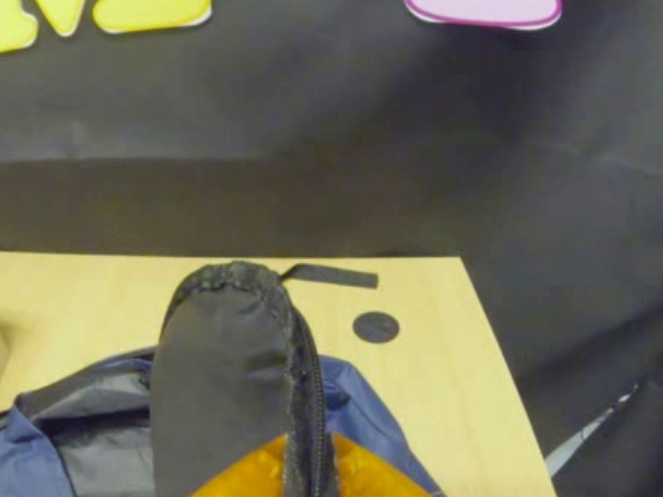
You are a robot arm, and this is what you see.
In this image, the depth of the surface at x=3, y=78 is roughly 51 cm.
The surface at x=133, y=87 appears at a camera distance of 52 cm.
The estimated depth of the surface at x=268, y=147 from the camera is 56 cm.
In this image, the depth of the surface at x=221, y=122 is roughly 54 cm.
Ranking the surface at x=2, y=246 and the surface at x=656, y=188 by depth, the farther comes out as the surface at x=2, y=246.
In camera coordinates, the surface at x=604, y=425 has a depth of 76 cm.
The surface at x=3, y=78 and the surface at x=604, y=425 sit about 119 cm from each other.
